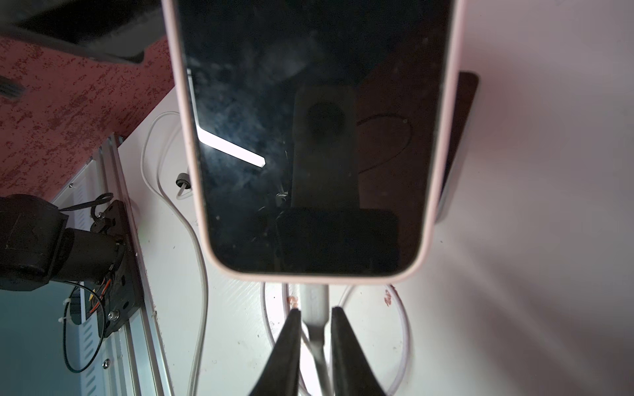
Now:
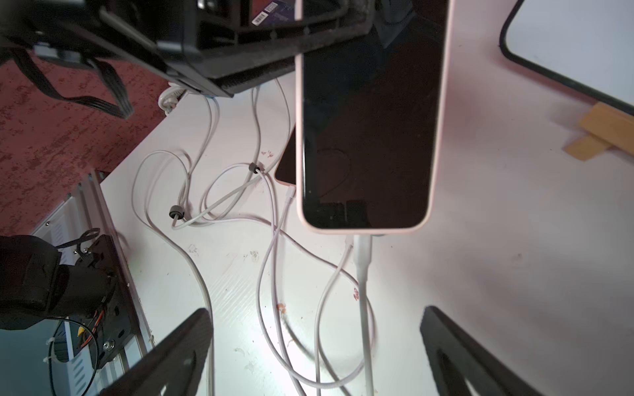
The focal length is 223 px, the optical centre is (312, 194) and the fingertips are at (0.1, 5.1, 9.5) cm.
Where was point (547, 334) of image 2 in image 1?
out of view
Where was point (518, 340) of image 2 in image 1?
out of view
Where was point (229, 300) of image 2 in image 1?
[235, 285]
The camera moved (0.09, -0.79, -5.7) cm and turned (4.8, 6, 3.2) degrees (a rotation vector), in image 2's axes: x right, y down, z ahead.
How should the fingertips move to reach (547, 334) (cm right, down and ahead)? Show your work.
Match in image 1: out of view, so can't triangulate
Depth ≈ 18.4 cm
Right of the camera ≈ 19.5 cm
Down from the camera ≈ 10.8 cm
From the fingertips = (right, down, depth) - fingertips = (19.5, 10.8, 18.4) - (0.1, 5.1, 9.5) = (19.4, 5.7, 8.9) cm
Between the fingers? no
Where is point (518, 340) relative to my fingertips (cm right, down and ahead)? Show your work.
Match in image 1: out of view, so can't triangulate
Depth ≈ 18.8 cm
Right of the camera ≈ 17.5 cm
Down from the camera ≈ 11.5 cm
From the fingertips = (right, down, depth) - fingertips = (17.5, 11.5, 18.8) - (0.1, 5.1, 9.5) = (17.4, 6.4, 9.3) cm
Between the fingers? no
